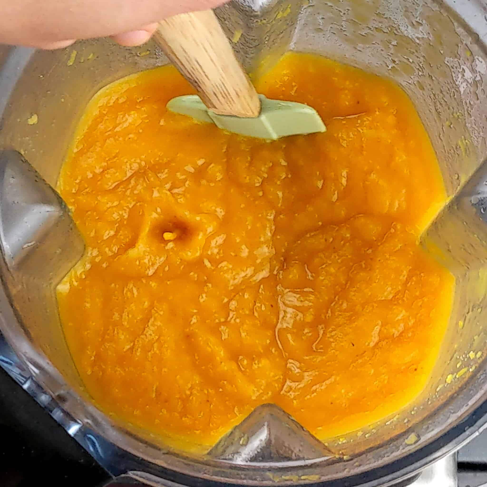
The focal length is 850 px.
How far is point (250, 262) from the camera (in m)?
0.283
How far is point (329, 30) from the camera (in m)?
0.301
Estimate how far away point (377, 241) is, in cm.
28.3
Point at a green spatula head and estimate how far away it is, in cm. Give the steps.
Location: (260, 125)
Edge pixels: (168, 109), (325, 126)
Size in the image = sqrt((325 - 168)**2 + (126 - 109)**2) = 158 px
Real size ~ 5.3 cm
Depth = focal length * real size / size in the image = 850 * 5.3 / 158 = 28.5 cm
